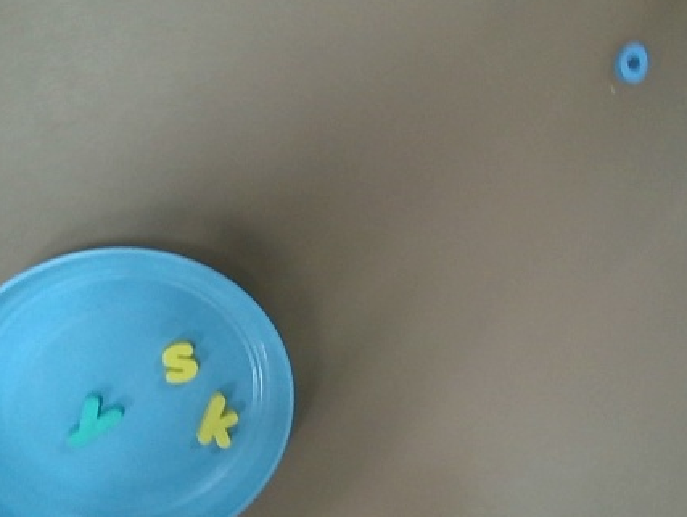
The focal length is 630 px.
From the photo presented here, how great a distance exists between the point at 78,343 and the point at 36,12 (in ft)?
0.589

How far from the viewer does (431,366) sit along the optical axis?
1.466 feet

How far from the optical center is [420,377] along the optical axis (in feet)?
1.461

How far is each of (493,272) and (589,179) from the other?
102mm

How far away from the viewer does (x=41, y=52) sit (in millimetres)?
340

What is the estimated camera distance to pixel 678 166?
0.485 meters

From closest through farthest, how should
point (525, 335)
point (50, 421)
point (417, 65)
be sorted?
point (50, 421) < point (417, 65) < point (525, 335)

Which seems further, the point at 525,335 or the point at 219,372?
the point at 525,335

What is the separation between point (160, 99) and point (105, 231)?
3.20 inches

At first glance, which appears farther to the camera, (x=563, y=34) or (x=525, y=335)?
(x=525, y=335)

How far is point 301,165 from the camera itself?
0.393 metres

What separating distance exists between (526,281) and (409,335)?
0.100 metres

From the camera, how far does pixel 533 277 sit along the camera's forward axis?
46.1 cm

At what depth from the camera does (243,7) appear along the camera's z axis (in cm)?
36.7

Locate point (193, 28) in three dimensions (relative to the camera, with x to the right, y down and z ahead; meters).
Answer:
(-0.084, -0.128, 0.361)

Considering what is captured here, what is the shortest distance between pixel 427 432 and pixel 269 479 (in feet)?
0.395

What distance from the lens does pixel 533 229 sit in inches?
17.85

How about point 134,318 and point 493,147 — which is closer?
point 134,318

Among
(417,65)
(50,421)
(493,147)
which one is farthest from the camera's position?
(493,147)

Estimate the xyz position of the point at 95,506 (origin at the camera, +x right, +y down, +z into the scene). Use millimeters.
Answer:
(-154, 154, 379)

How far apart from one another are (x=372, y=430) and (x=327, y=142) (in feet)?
0.666

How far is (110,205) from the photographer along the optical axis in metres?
0.362

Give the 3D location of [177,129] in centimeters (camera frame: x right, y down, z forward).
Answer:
(-9.5, -7.3, 36.7)
